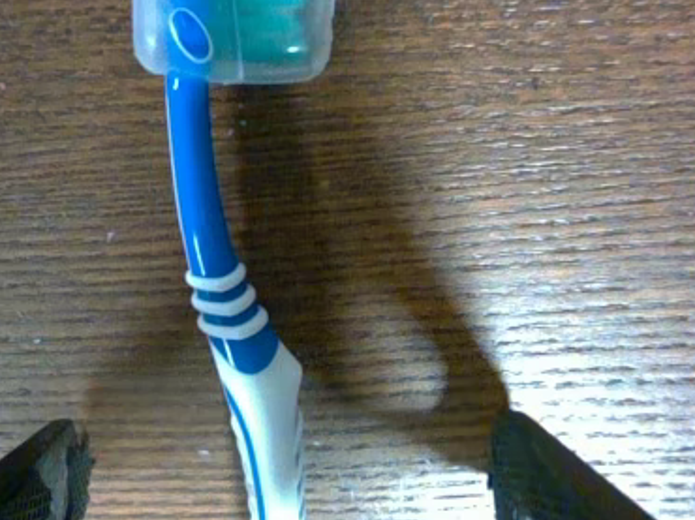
In the left-right direction, the toothbrush near 222,297 is displaced from the claw by 5 mm left.
In gripper coordinates, the vertical delta from the gripper's pointing axis to the toothbrush near 222,297 is 28 mm up.
